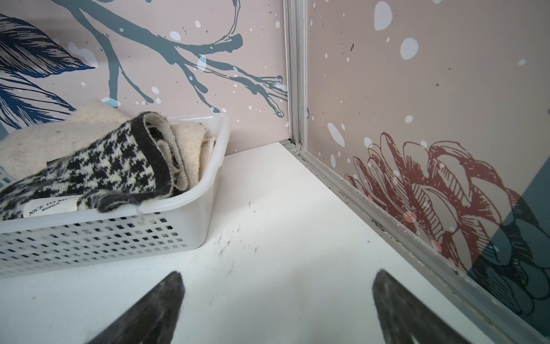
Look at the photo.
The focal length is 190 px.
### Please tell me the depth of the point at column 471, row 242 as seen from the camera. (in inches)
9.8

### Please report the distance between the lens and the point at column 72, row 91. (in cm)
37.3

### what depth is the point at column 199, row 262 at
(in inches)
9.5

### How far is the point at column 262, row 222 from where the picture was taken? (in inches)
11.6

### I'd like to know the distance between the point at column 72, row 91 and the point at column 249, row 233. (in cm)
43.3

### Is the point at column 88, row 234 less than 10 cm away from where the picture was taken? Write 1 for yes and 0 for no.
0

